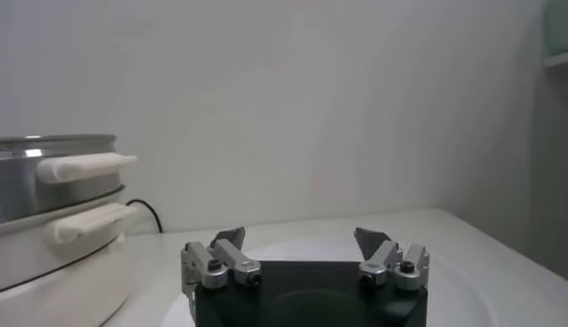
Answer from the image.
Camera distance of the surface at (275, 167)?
approximately 662 mm
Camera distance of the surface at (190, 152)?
approximately 662 mm
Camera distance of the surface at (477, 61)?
approximately 633 mm
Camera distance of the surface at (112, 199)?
approximately 355 mm
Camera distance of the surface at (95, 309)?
approximately 318 mm
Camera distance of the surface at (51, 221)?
approximately 277 mm
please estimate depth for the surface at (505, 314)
approximately 299 mm
